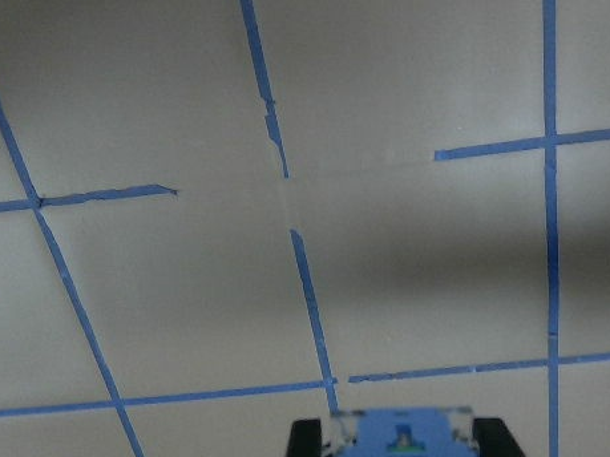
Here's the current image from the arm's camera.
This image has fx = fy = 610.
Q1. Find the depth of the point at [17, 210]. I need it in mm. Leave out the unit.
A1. 607

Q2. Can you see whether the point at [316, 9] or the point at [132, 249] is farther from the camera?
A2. point at [132, 249]

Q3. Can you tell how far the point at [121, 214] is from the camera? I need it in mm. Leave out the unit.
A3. 598

